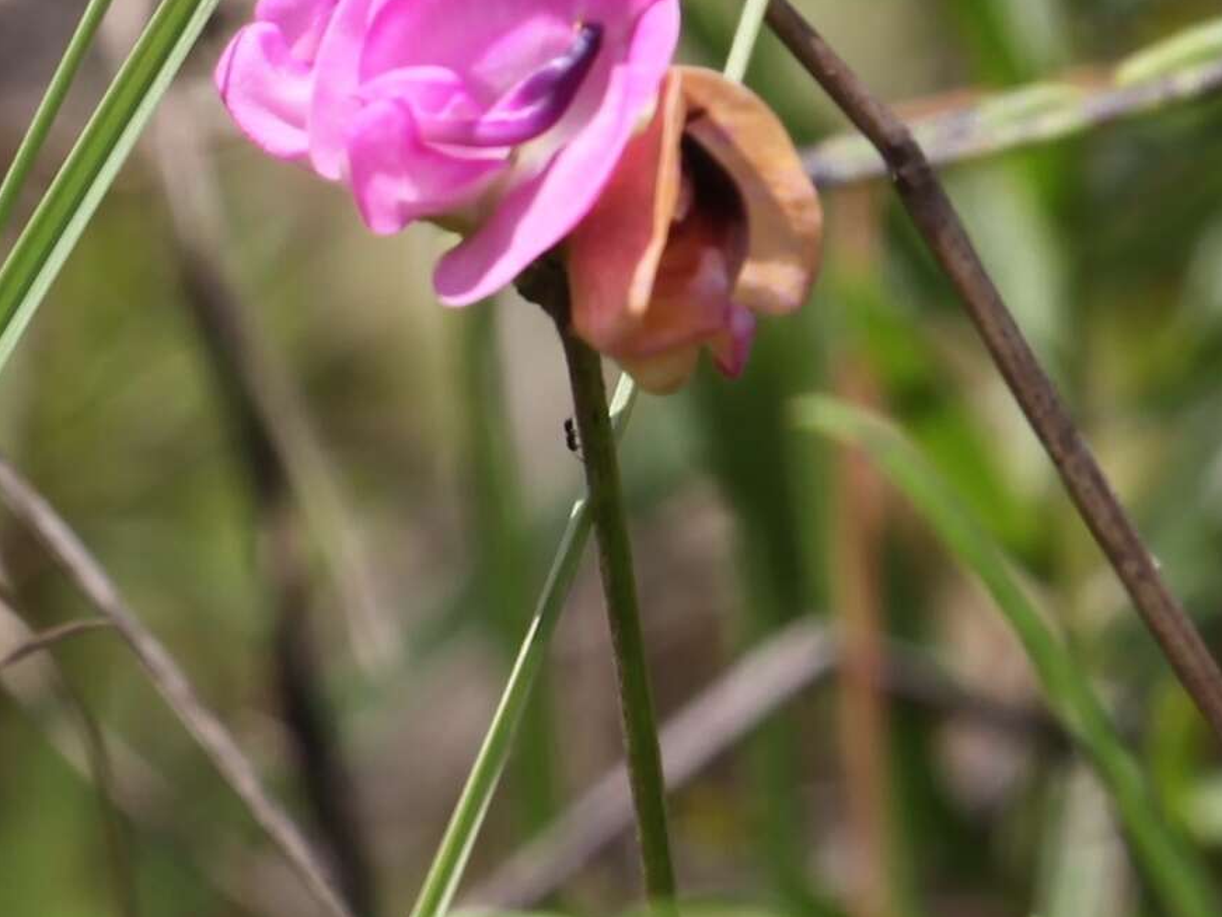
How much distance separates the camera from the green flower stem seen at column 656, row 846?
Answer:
Approximately 0.163 m.
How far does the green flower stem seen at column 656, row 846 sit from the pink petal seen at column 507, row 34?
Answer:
Approximately 0.039 m.
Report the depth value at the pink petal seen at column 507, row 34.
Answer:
Approximately 0.159 m.
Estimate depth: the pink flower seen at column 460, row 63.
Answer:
Approximately 0.159 m.
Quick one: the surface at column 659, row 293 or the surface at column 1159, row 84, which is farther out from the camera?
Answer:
The surface at column 1159, row 84.
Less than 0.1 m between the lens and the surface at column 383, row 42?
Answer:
Nope.
